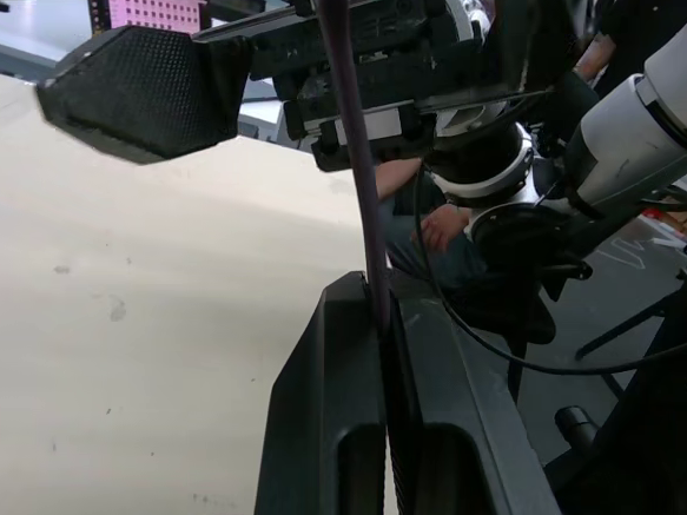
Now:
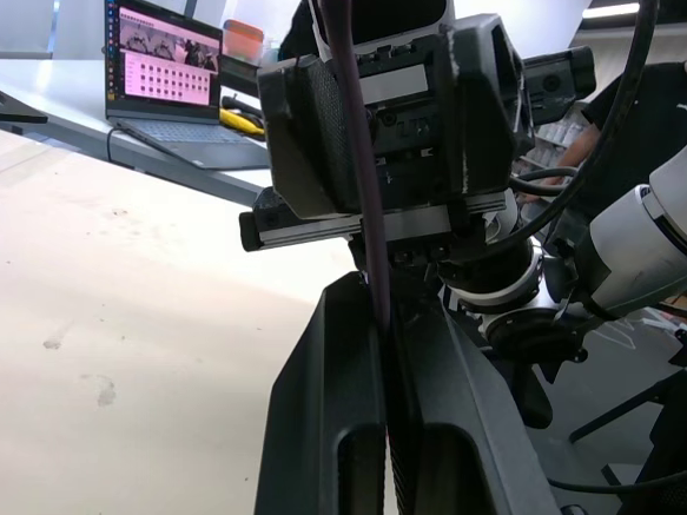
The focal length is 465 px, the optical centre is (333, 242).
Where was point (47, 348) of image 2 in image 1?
[58, 272]
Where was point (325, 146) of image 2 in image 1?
moved
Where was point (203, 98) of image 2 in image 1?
[193, 30]
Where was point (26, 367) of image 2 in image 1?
[39, 289]
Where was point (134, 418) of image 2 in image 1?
[146, 331]
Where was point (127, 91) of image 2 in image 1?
[114, 25]
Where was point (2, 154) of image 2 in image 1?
out of view
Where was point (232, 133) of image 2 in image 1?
hidden
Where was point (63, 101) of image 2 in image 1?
[50, 42]
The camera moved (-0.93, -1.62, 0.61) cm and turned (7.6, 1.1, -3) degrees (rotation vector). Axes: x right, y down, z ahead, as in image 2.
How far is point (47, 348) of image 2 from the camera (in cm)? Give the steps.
Match in image 1: (58, 272)
Lens distortion: small
Corrected for the turn = (58, 272) rotated by (-7.6, -1.1, 3) degrees = (39, 320)
Shift in y = 320 - 348 = -28 px
Pixels from centre = 320 - 242 = 78 px
Depth = (focal length * move down - pixels from centre * move ahead) / shift = (465 * (-1.62) - 78 * 0.61) / (-28) = (-753.3 - 47.58) / (-28) = -800.88 / (-28) = 28.6 cm
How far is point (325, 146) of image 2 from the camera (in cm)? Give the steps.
Match in image 1: it moved, so can't triangulate
Depth by eye ≈ 7.5 cm
